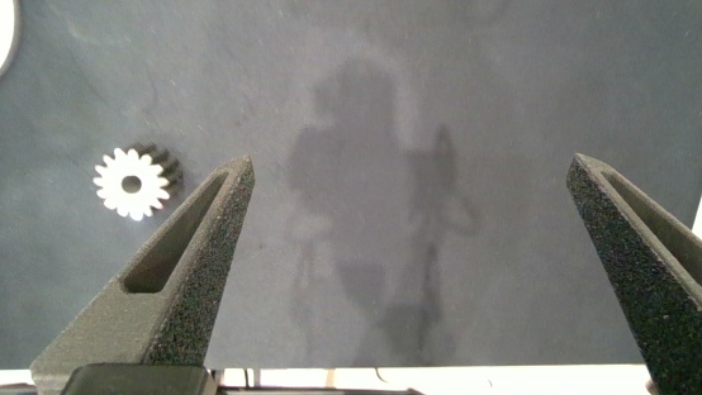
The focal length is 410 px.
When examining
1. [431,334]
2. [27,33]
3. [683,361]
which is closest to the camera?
[683,361]

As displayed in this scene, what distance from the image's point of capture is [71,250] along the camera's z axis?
34.4cm

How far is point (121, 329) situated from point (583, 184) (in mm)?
117

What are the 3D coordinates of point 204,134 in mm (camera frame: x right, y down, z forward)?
(-111, -48, 318)

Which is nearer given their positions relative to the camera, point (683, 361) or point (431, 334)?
point (683, 361)

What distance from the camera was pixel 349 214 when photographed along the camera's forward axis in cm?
33.9

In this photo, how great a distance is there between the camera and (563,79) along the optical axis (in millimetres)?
309

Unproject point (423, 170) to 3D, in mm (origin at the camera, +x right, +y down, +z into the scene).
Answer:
(59, -22, 329)

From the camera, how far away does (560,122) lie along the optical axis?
1.045ft

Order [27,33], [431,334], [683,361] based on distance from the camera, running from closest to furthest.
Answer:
[683,361] < [27,33] < [431,334]

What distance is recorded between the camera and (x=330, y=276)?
1.168 ft

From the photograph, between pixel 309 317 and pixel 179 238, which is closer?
pixel 179 238

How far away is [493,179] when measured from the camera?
0.332 metres

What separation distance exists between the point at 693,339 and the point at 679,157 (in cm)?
34.0

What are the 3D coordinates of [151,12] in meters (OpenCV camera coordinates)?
(-0.140, -0.131, 0.292)

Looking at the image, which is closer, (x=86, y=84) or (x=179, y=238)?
(x=179, y=238)

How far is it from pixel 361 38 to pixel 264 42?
7.1 cm

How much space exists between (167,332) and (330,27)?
0.877 feet

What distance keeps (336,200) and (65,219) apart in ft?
0.703

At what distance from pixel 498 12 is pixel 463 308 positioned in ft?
0.815

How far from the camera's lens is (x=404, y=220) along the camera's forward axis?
0.342 meters

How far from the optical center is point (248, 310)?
364 mm

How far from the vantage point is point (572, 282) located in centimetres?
36.3
